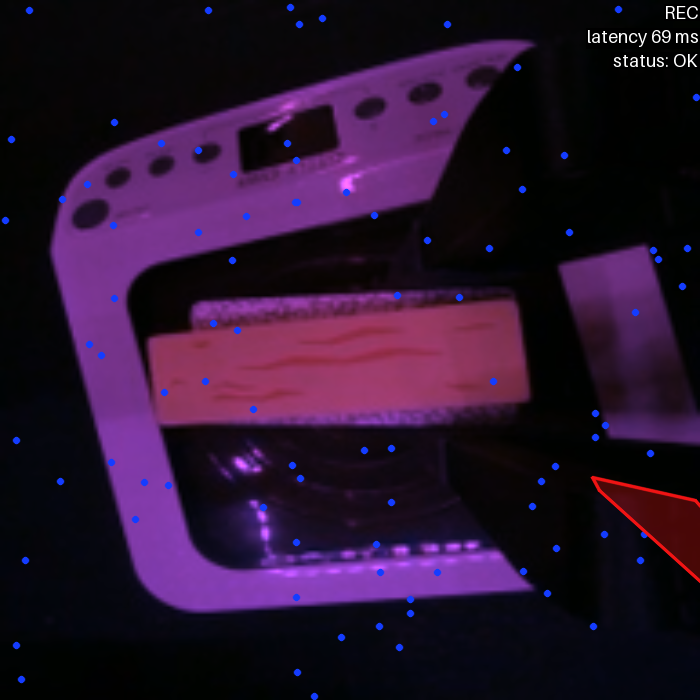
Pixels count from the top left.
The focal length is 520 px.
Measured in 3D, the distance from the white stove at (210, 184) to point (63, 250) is 4.6 centimeters.
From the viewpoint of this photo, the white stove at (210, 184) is 17.3 centimeters away.
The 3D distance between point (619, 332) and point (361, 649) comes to 12.3 centimeters.
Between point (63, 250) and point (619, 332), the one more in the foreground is point (619, 332).
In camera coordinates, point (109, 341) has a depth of 17.5 centimeters.
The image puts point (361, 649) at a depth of 17.0 centimeters.
